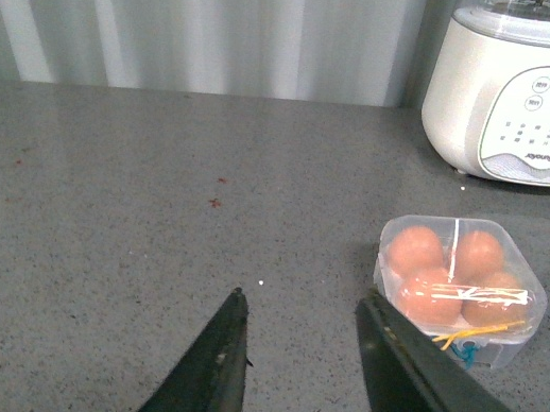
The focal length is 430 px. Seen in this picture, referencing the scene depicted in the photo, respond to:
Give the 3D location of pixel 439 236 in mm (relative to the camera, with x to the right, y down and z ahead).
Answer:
(126, 23, 330)

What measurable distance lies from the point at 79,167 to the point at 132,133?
0.369 ft

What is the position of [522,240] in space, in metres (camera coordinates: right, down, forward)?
(0.252, 0.035, 0.436)

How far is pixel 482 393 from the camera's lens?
0.218 ft

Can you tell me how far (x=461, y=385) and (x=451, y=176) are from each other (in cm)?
51.4

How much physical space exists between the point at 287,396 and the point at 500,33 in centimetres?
41.7

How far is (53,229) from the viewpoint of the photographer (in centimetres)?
39.0

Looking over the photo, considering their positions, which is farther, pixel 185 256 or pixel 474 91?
pixel 474 91

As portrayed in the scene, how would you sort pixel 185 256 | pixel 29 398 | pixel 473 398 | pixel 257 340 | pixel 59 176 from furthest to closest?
pixel 59 176, pixel 185 256, pixel 257 340, pixel 29 398, pixel 473 398

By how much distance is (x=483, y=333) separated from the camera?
279 mm

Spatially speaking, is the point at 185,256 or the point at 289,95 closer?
the point at 185,256

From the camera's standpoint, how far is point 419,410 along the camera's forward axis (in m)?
0.069

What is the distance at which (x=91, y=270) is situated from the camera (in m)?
0.349

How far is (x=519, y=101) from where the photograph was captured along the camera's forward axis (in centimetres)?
44.6

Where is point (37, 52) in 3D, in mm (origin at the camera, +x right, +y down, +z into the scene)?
(-397, -257, 695)

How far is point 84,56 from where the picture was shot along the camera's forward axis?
699 millimetres

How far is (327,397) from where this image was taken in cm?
26.8

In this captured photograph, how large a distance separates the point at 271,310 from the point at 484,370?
15.7 centimetres

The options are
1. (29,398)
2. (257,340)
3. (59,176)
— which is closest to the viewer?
(29,398)

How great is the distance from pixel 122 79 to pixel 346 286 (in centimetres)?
56.1

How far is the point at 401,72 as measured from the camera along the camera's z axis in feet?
2.302

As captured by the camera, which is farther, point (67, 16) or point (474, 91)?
point (67, 16)

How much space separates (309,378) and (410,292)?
0.292ft
